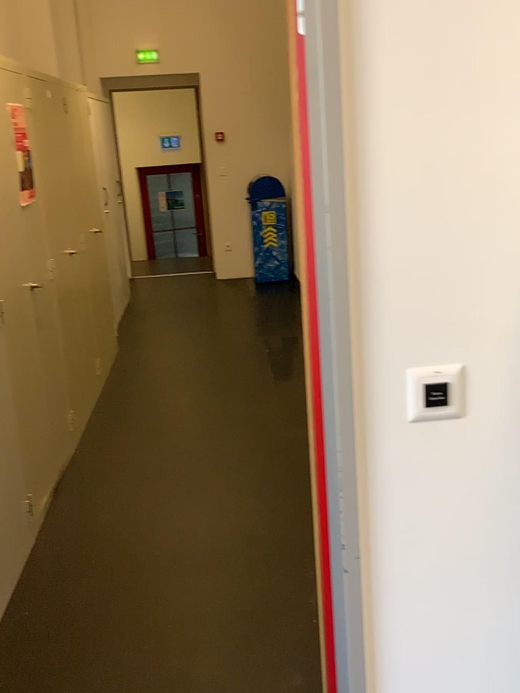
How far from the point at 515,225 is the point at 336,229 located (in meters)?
0.28

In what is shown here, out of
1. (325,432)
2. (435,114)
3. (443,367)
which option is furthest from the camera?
(325,432)

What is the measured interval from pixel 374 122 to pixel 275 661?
1.82 meters

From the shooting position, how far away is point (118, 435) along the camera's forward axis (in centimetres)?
443

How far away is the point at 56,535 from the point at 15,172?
1.52 meters

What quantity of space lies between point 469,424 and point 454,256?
28 cm

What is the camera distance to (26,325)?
11.4 ft

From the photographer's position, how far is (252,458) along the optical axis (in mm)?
4017

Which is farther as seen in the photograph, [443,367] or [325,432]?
[325,432]

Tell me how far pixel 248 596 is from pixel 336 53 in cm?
212

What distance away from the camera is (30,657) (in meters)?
2.56

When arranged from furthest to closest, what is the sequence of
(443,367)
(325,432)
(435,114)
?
(325,432) → (443,367) → (435,114)

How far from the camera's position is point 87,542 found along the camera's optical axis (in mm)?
3273

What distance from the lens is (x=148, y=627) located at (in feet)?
8.80

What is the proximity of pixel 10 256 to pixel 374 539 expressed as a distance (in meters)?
2.36

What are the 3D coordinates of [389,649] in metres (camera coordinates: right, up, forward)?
(0.23, -0.53, 1.42)

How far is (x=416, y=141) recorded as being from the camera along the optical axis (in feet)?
3.92

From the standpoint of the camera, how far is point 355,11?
114cm

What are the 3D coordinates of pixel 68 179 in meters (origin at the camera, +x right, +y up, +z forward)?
(-1.11, 0.97, 4.80)

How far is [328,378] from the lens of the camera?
4.76ft

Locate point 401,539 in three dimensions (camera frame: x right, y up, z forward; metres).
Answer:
(0.24, -0.33, 1.36)

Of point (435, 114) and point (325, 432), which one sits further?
point (325, 432)
